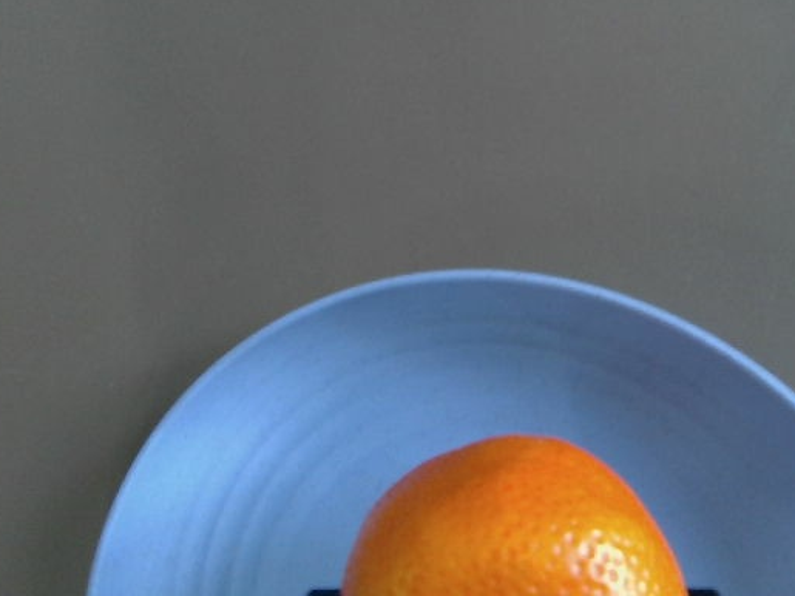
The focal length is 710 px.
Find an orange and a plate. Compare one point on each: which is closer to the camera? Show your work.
Orange: pixel (516, 524), depth ~ 12.2 cm
Plate: pixel (309, 396), depth ~ 21.3 cm
Comparison: 12.2 < 21.3
Closer: orange
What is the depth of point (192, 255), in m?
0.239
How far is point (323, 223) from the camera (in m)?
0.230
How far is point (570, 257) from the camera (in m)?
0.214
